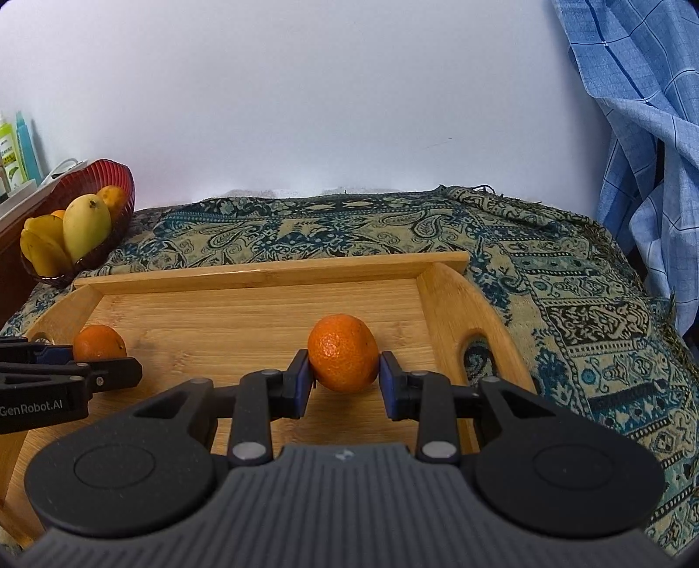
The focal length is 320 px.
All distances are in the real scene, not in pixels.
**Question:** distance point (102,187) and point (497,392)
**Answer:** Roughly 578 millimeters.

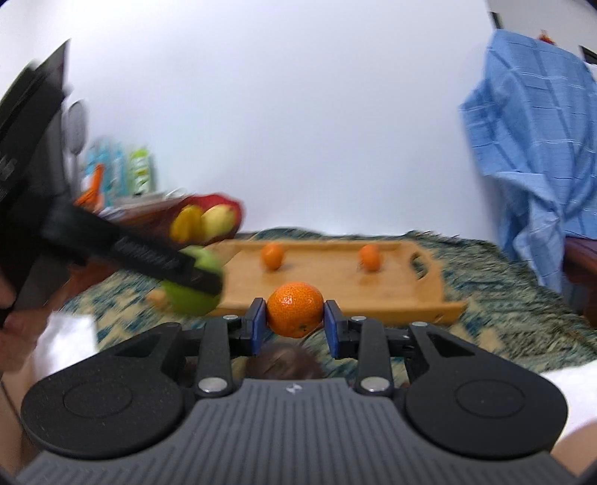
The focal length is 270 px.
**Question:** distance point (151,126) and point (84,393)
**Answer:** Roughly 1108 millimeters.

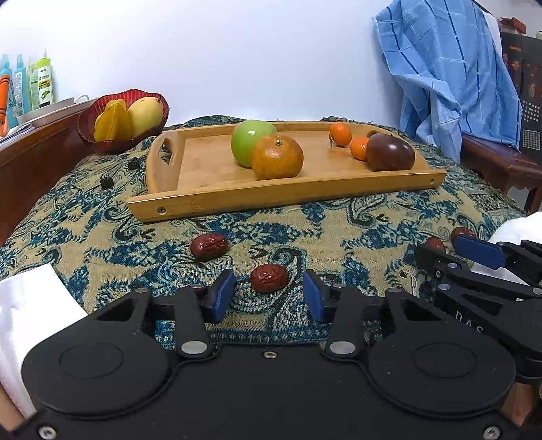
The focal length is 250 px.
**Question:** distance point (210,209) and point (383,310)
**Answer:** Roughly 179 millimeters.

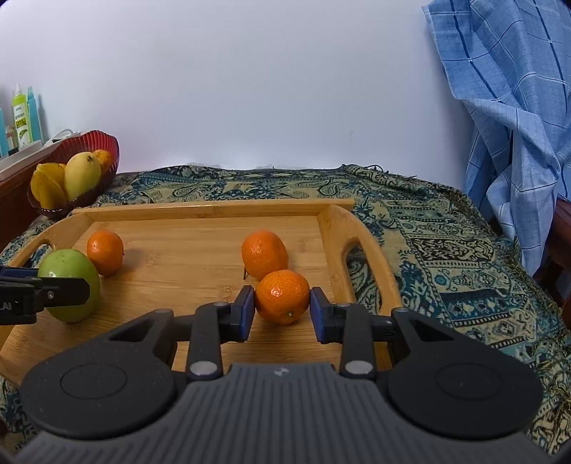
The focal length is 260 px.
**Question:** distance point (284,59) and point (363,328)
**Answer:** Roughly 546 millimeters.

